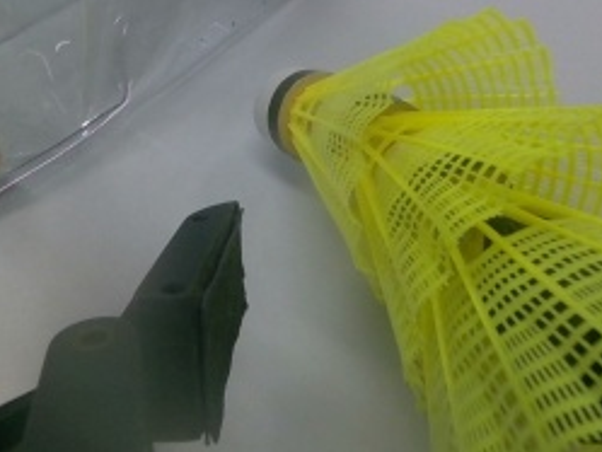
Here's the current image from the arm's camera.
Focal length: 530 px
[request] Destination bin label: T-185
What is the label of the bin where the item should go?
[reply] The item should go in the bin labelled T-185.
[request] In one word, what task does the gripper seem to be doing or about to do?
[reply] Picking
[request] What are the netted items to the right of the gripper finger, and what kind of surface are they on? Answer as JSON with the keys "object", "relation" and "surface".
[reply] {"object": "shuttlecocks", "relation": "on", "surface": "plain pale surface"}
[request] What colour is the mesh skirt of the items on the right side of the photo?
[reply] Bright yellow
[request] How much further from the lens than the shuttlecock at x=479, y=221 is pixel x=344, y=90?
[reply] 3.9 cm
